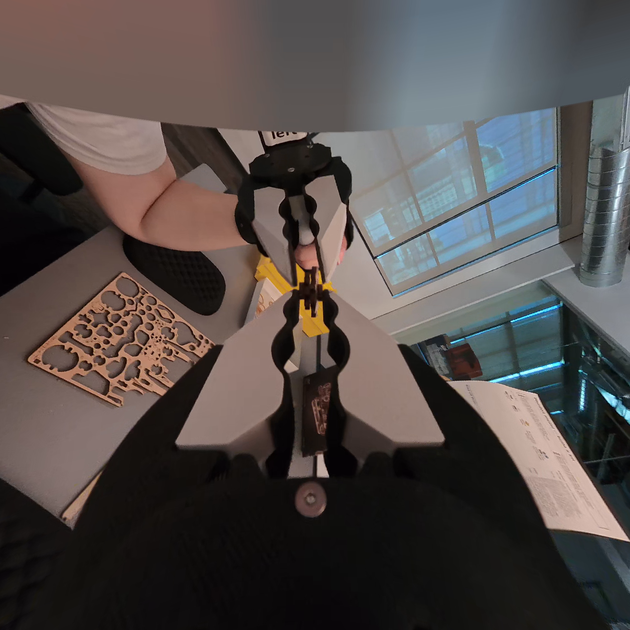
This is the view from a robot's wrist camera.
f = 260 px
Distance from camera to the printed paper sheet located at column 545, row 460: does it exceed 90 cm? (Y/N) N.
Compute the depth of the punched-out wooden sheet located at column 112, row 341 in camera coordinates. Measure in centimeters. 33.1 cm.
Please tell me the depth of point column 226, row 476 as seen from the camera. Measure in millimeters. 62 mm.
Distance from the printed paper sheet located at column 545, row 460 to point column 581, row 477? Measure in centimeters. 8.2 cm.
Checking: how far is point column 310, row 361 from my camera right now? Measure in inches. 30.6 in.
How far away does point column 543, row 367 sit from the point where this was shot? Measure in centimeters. 479.3 cm.
